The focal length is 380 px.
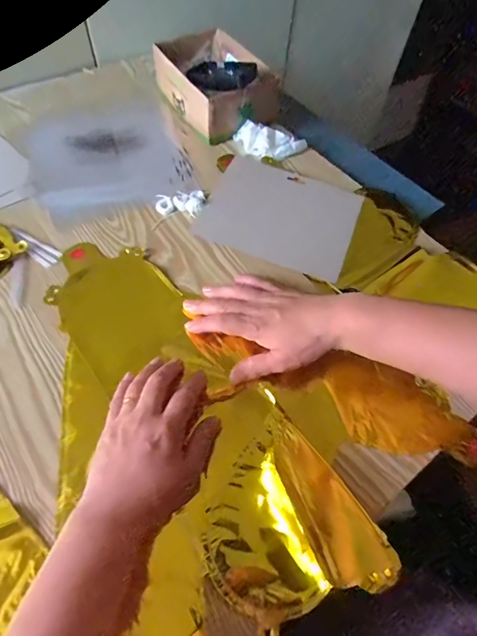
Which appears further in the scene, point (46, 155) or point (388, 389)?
point (46, 155)

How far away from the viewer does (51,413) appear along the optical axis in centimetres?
35.5

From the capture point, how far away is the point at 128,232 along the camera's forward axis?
478mm

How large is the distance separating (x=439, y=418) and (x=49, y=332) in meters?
0.406

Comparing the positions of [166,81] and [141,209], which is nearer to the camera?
[141,209]

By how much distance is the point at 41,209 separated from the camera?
491 mm

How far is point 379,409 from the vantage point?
0.377 m

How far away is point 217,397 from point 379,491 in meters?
0.167

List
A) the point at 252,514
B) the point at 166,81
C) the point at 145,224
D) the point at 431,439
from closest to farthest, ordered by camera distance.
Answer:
1. the point at 252,514
2. the point at 431,439
3. the point at 145,224
4. the point at 166,81

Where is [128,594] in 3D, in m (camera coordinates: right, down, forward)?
(-0.072, 0.182, 0.248)

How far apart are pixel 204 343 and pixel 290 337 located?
94 mm

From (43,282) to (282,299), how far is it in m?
0.273

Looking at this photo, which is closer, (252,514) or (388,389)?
(252,514)

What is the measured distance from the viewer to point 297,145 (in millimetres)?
574

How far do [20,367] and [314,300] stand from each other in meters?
0.301

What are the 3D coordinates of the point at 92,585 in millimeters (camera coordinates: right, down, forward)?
(-93, 170, 239)

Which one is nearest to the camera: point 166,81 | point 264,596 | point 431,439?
point 264,596

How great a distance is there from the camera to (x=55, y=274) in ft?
1.434

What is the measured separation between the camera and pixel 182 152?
57.2cm

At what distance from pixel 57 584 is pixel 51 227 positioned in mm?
392

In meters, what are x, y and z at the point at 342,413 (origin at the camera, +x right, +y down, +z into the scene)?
(0.104, 0.096, 0.376)

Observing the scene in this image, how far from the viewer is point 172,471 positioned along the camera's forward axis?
29.0 centimetres

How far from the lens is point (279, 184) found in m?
0.539
